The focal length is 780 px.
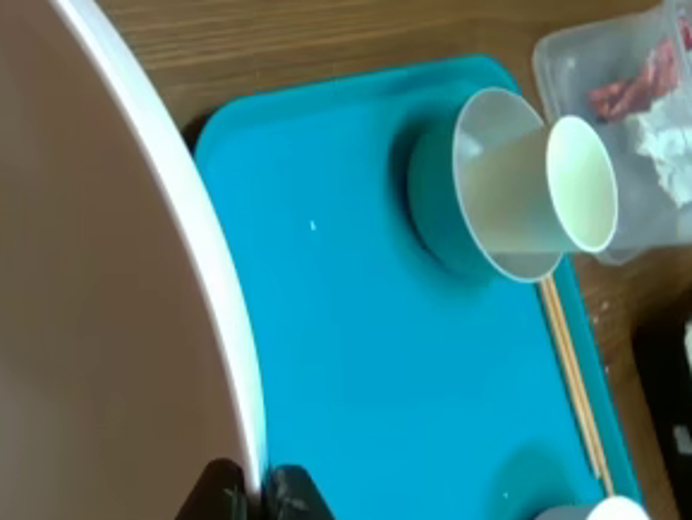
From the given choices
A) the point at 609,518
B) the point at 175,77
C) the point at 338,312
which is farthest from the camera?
the point at 609,518

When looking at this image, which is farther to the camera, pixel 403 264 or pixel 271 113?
pixel 403 264

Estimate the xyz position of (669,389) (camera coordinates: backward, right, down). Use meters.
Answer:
(-0.652, 0.253, 0.101)

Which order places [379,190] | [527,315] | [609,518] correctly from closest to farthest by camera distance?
[379,190], [609,518], [527,315]

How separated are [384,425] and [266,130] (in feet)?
0.58

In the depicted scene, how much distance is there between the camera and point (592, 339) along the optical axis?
586mm

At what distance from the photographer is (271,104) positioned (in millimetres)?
401

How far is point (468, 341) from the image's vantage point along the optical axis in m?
0.51

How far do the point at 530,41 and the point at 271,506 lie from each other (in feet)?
1.93

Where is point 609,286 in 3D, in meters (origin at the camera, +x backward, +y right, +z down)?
(-0.646, 0.206, 0.020)

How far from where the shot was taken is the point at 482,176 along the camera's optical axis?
455 millimetres

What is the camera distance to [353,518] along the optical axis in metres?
0.42

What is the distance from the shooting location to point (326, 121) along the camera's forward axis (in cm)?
44.2

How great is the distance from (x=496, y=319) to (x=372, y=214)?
0.13m

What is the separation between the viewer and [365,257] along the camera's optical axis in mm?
450

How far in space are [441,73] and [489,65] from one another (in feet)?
0.16

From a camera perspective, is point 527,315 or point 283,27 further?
point 527,315

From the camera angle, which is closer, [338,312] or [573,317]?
[338,312]

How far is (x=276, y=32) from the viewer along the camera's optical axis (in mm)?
429

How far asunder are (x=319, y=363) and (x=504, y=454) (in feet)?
0.55

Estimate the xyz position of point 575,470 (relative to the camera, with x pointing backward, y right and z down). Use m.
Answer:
(-0.569, 0.157, 0.146)

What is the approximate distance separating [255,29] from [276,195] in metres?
0.09

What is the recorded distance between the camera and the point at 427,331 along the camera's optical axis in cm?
48.0
